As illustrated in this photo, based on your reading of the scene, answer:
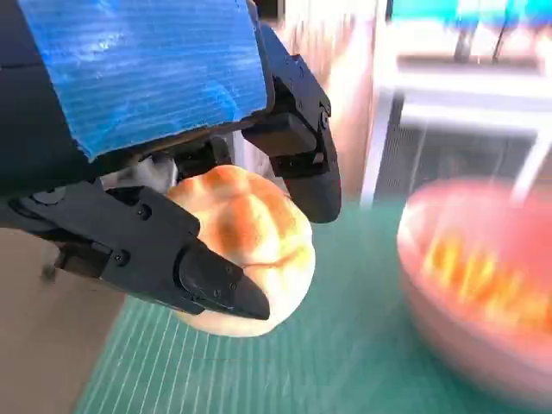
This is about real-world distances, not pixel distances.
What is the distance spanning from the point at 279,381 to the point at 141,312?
14.6 cm

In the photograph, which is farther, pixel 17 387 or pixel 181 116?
pixel 17 387

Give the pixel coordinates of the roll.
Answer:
(245, 245)

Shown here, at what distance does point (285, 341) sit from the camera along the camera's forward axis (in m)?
0.300

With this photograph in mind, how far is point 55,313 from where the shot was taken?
1.036 feet

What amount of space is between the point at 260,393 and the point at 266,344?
44 millimetres

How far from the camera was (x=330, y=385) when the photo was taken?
10.49 inches

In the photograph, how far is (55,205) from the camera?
6.6 cm

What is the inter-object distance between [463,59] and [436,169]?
0.336m

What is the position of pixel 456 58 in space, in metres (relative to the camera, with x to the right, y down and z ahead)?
(0.545, -0.453, 1.005)

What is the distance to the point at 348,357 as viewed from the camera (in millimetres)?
288

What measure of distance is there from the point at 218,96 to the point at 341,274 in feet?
1.081

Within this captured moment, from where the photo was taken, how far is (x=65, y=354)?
0.281m

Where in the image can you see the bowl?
[470, 285]

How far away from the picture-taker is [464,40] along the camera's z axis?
3.316 feet

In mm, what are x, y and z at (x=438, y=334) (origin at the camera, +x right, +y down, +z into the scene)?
(116, 89, 238)

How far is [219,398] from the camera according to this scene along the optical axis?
0.256 m

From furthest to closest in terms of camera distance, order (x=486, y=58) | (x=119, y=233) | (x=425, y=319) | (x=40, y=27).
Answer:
1. (x=486, y=58)
2. (x=425, y=319)
3. (x=119, y=233)
4. (x=40, y=27)

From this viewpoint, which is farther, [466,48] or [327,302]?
[466,48]
